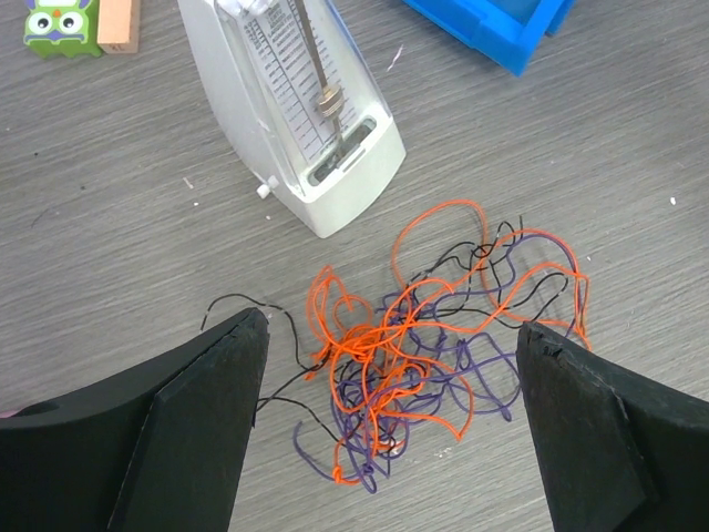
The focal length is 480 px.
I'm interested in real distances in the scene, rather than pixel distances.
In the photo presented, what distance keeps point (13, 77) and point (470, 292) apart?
0.392m

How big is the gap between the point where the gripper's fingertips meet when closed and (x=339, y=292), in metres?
0.205

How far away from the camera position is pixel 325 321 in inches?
13.73

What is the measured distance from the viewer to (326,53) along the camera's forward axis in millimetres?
227

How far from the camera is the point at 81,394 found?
0.088 m

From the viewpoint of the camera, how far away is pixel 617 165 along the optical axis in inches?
13.67

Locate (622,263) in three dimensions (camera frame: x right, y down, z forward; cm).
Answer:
(19.9, -0.2, 33.7)

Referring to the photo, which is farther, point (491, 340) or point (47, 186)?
point (47, 186)

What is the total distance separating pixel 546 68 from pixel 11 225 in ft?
1.398

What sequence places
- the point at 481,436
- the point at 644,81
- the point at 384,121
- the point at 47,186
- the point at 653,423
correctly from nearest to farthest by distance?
the point at 653,423
the point at 384,121
the point at 481,436
the point at 644,81
the point at 47,186

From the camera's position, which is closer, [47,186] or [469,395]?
[469,395]

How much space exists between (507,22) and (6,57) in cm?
38.6

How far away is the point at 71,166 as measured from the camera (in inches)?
15.14

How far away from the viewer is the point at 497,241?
1.140 feet

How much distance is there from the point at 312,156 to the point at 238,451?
0.639ft

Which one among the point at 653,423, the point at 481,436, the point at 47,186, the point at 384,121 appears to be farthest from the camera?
the point at 47,186

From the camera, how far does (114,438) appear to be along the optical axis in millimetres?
72

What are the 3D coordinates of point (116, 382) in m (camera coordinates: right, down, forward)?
(-0.044, 0.022, 0.093)

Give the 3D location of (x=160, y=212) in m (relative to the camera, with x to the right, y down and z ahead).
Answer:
(-0.144, -0.040, 0.373)

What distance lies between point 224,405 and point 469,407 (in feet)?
0.834

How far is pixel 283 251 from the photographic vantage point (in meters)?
0.361

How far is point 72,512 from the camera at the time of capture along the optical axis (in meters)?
0.066

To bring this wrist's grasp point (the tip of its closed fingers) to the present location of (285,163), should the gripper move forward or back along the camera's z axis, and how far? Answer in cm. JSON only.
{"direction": "forward", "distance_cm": 12.2}

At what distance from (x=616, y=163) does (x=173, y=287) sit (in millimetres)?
346

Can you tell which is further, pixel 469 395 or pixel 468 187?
pixel 468 187

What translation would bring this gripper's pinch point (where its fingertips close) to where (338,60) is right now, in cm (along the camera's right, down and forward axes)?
(-1.9, -12.0, 8.8)

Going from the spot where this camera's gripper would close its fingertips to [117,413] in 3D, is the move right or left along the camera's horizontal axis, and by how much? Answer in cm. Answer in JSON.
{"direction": "left", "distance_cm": 4.6}
